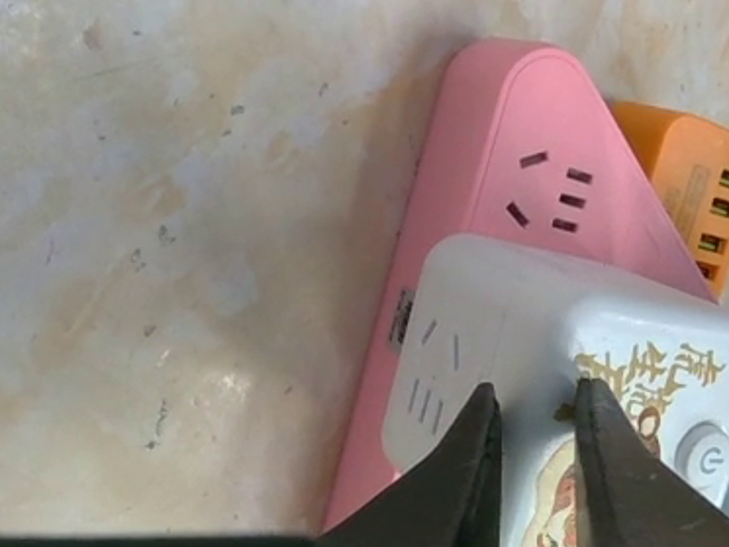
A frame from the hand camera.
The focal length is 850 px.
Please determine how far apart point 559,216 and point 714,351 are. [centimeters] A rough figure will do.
approx. 6 centimeters

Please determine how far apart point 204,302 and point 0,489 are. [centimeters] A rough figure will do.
approx. 5 centimeters

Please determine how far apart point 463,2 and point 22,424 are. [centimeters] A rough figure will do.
approx. 14 centimeters

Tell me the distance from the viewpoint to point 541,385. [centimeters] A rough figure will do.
approx. 14 centimeters

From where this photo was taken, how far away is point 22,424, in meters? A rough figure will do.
approx. 0.17 meters

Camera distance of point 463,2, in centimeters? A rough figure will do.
approx. 21 centimeters

